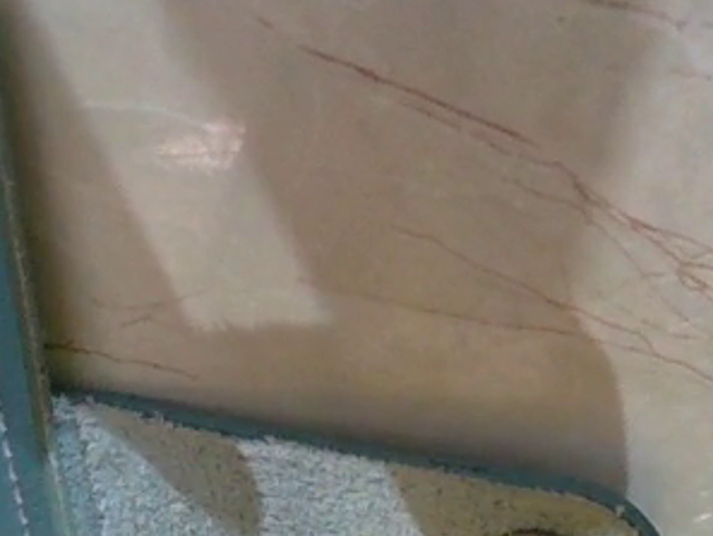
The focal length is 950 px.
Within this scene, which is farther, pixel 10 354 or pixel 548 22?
pixel 10 354

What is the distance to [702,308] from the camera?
0.074 m

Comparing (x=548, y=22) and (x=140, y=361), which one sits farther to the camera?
(x=140, y=361)

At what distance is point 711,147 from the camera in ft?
0.220

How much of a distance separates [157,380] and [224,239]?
1.8 cm

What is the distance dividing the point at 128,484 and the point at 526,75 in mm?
57

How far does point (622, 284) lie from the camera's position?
0.243ft

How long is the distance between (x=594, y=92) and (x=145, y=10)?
3.3 cm

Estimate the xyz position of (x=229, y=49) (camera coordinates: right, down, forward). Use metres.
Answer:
(-0.009, -0.016, 0.070)

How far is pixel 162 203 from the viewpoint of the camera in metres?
0.079

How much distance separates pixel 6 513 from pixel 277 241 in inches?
1.68

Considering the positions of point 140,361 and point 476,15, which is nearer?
point 476,15

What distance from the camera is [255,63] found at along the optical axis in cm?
7.1

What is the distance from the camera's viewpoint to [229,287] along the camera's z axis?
82 mm

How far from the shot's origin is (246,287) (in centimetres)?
8.1

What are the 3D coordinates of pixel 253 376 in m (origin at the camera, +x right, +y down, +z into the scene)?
(-0.009, 0.010, 0.086)

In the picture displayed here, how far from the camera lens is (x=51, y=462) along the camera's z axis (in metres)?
0.093

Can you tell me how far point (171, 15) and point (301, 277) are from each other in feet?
0.077

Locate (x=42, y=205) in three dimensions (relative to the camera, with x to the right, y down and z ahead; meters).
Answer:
(-0.027, -0.005, 0.081)

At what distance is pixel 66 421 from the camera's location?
9.2 centimetres
